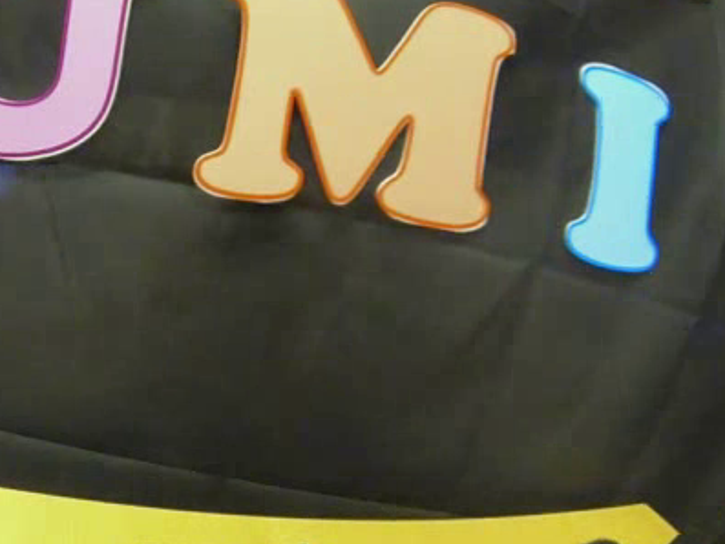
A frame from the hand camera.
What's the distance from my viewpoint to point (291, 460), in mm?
Roughly 647 millimetres.

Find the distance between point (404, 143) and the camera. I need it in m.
0.631 metres from the camera.

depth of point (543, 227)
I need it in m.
That's 0.691 metres.

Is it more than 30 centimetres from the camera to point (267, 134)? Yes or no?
Yes.

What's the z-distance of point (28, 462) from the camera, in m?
0.525 metres, roughly.

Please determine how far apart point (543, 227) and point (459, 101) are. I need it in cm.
Roughly 19.0 centimetres in a straight line.

